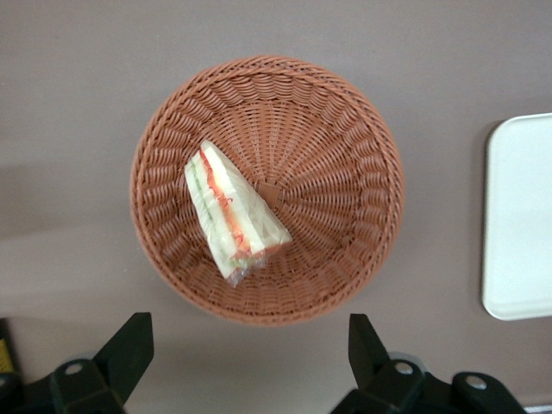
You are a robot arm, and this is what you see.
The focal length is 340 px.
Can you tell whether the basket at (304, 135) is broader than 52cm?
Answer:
nope
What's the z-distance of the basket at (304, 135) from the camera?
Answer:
0.379m
